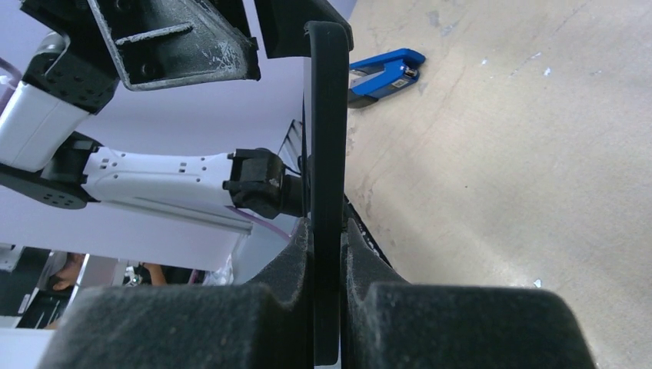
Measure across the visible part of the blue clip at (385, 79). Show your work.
True size ≈ 5.2 cm
Opposite edges: (378, 55), (390, 94)
Size in pixels = √((390 − 378)² + (94 − 55)²) = 41 px
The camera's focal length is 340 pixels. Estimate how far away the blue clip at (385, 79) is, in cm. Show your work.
Distance = focal length × true size ÷ size in pixels = 340 × 5.2 ÷ 41 = 43.1 cm
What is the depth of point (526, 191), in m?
0.254
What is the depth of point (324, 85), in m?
0.103
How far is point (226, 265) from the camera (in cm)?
97.0
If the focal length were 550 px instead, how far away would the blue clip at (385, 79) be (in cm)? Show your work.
Distance = focal length × true size ÷ size in pixels = 550 × 5.2 ÷ 41 = 69.8 cm
